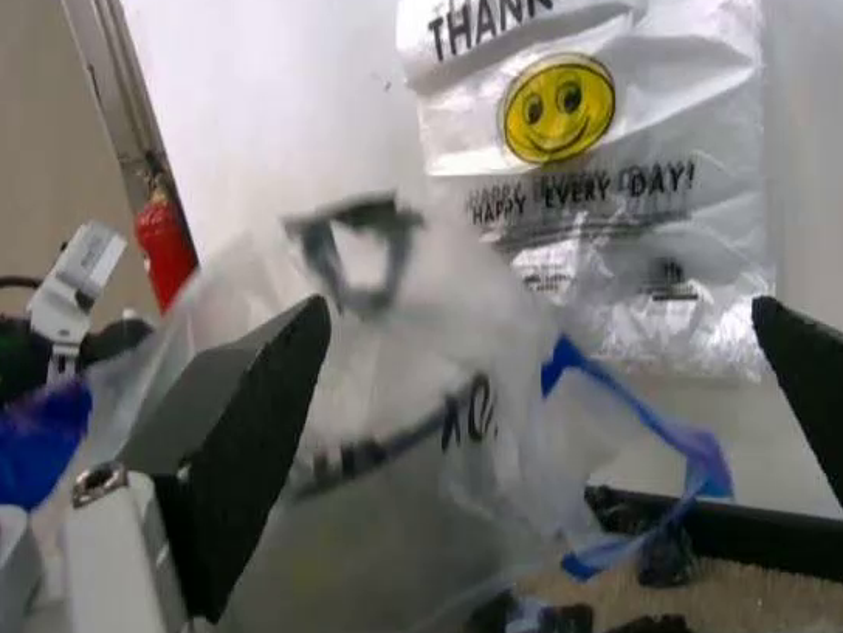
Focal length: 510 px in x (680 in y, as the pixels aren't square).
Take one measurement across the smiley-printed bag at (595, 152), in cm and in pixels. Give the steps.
Actual span ≈ 31.8 cm
Opposite edges: (423, 152), (760, 152)
Apparent span = 760 - 423 = 337 px
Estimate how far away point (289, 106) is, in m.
0.70
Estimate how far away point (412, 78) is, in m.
0.52
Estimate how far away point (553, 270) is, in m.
0.47
